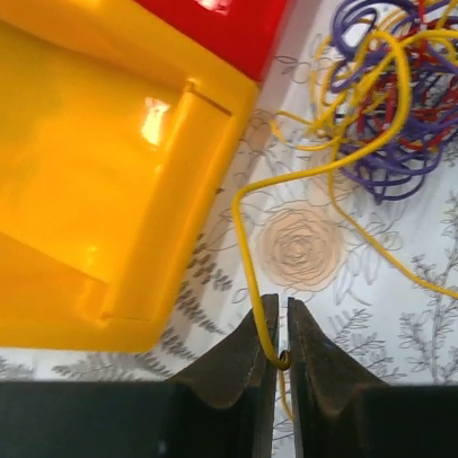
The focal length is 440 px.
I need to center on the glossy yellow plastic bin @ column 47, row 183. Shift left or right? Left
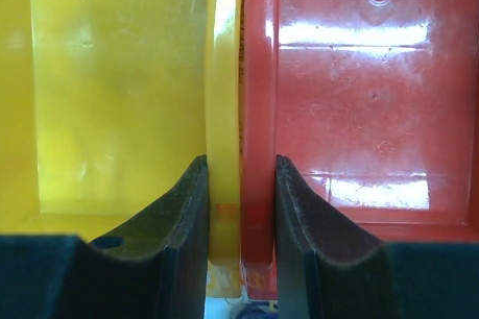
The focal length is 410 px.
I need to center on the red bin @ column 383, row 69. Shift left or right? Right
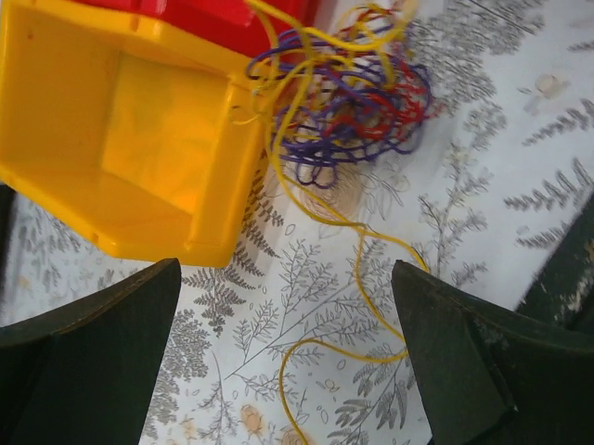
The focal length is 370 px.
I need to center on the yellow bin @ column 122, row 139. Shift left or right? Left
